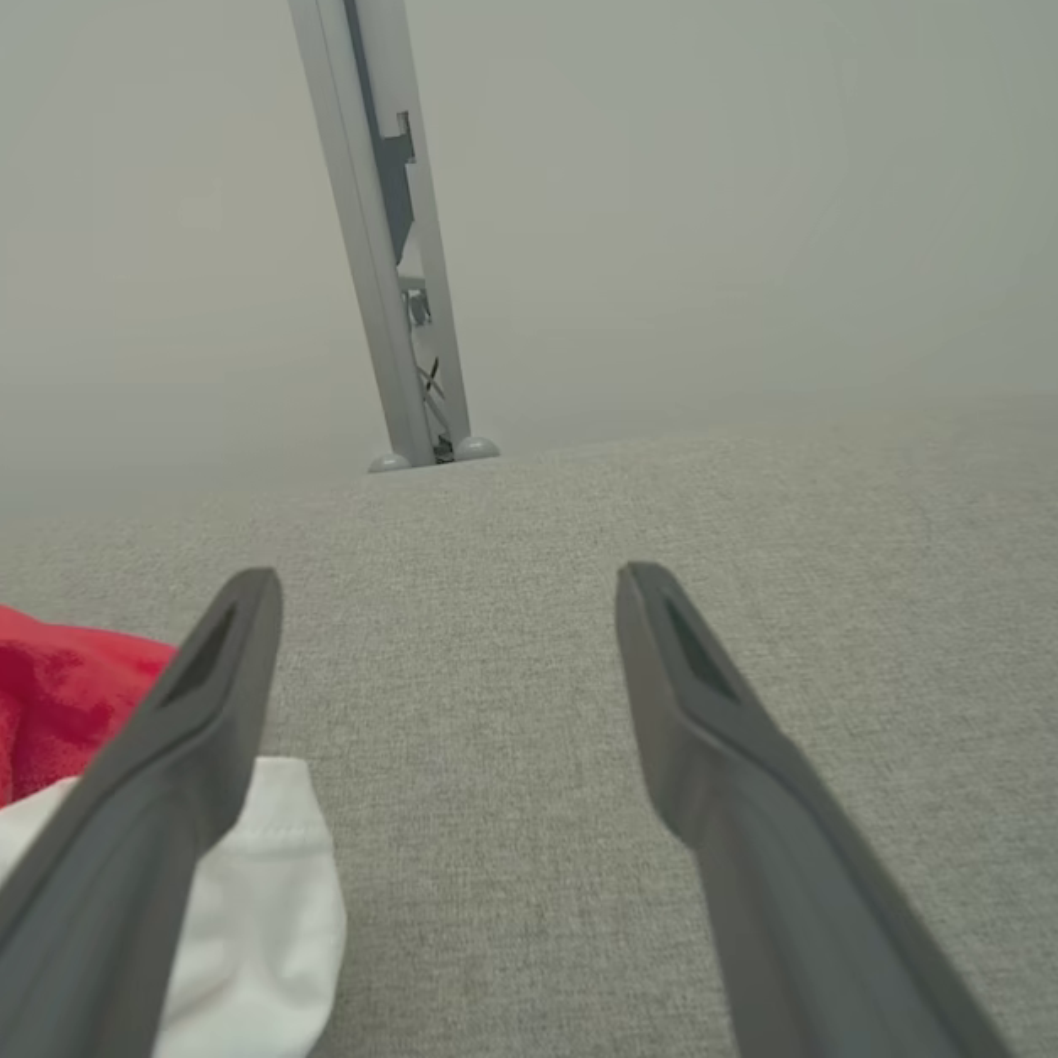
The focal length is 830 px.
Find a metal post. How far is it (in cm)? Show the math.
Position in the image: (372, 181)
Edge pixels: (325, 159), (428, 140)
Apparent size = √((428 - 325)² + (159 - 140)²) = 105 px
Real size ≈ 7.6 cm
Depth = focal length × real size / apparent size = 830 × 7.6 / 105 = 60.1 cm
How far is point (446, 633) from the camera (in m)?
0.281
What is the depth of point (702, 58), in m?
0.569
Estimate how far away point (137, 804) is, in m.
0.070
